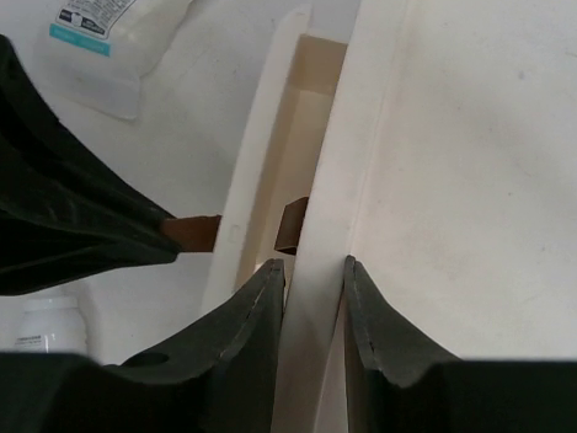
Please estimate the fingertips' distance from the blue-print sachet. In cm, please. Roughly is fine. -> 32 centimeters
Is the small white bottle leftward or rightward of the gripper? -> left
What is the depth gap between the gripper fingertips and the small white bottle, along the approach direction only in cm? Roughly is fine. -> 7 centimeters
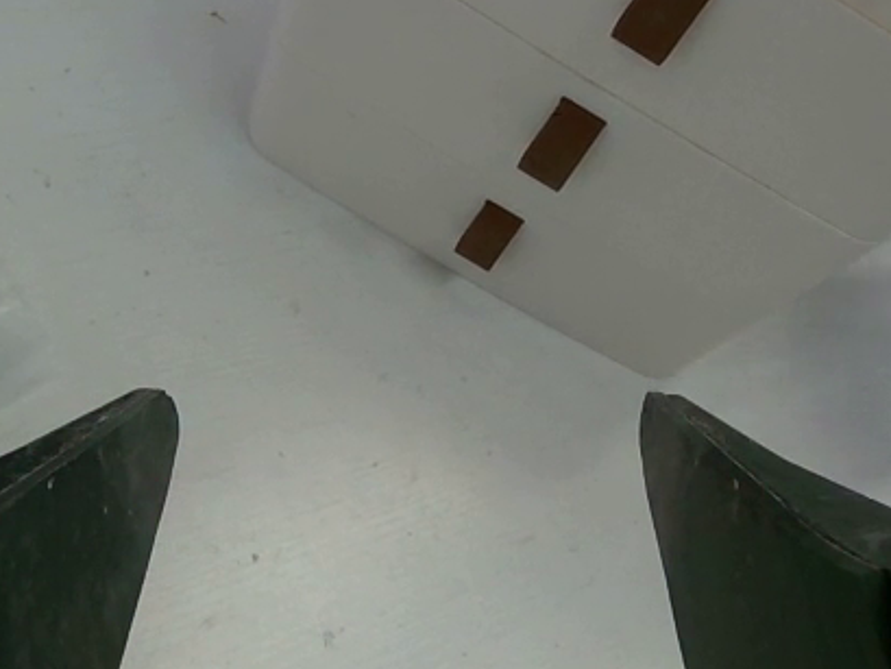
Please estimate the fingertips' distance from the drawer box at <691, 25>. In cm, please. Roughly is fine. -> 20 centimeters
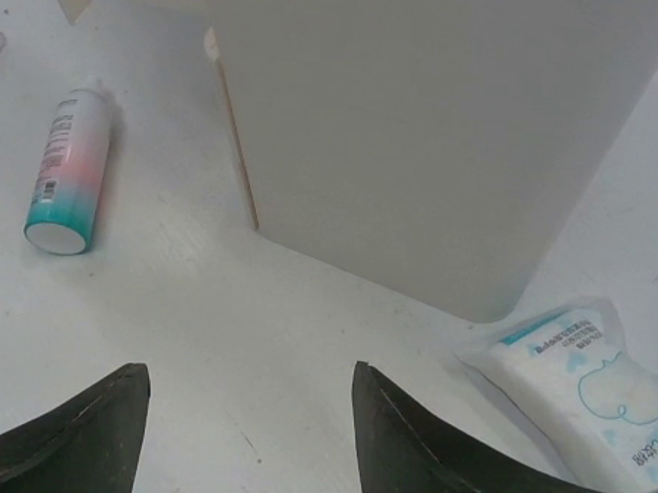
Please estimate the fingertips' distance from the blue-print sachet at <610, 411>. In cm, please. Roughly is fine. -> 23 centimeters
